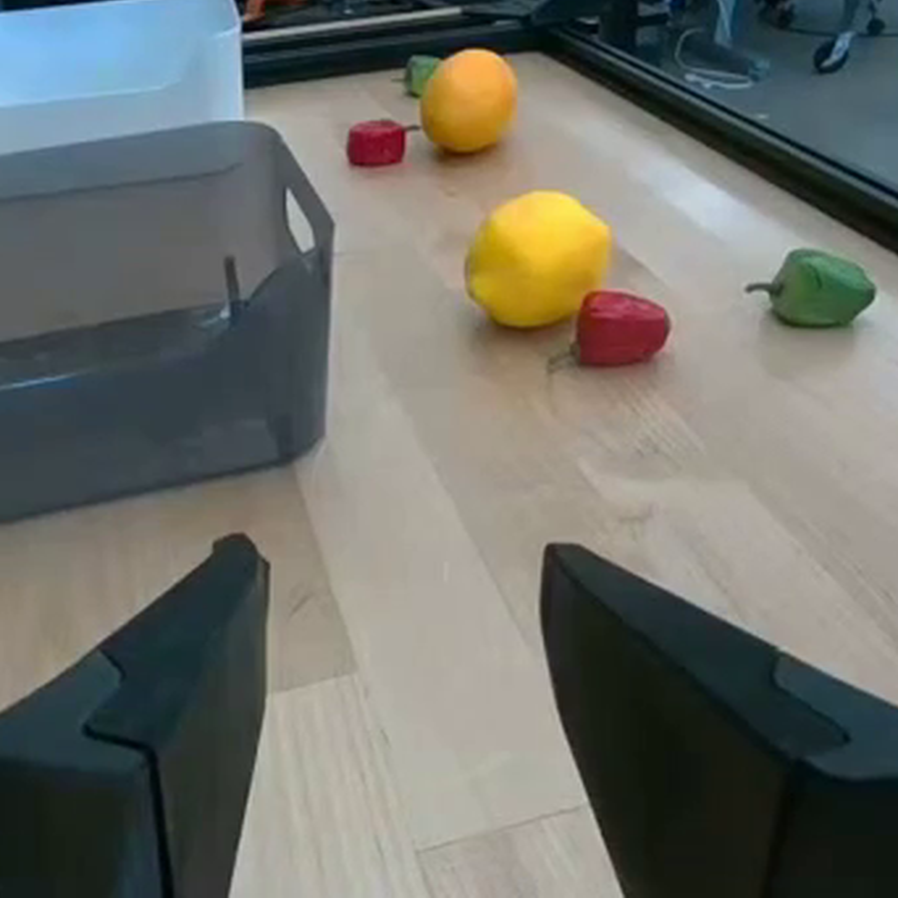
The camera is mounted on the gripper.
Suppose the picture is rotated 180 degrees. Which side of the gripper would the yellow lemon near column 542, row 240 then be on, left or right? left
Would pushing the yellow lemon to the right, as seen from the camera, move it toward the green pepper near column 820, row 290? yes
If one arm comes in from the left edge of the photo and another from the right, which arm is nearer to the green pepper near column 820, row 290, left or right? right
